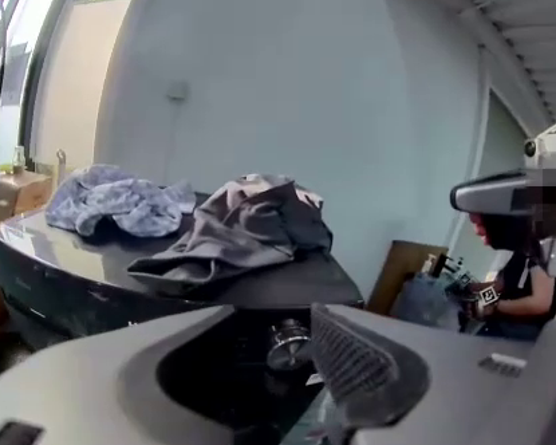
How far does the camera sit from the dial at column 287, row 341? approx. 0.216 m
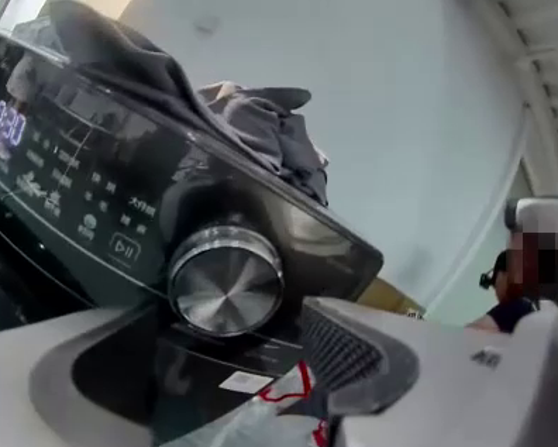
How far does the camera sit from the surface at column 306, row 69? approx. 0.727 m
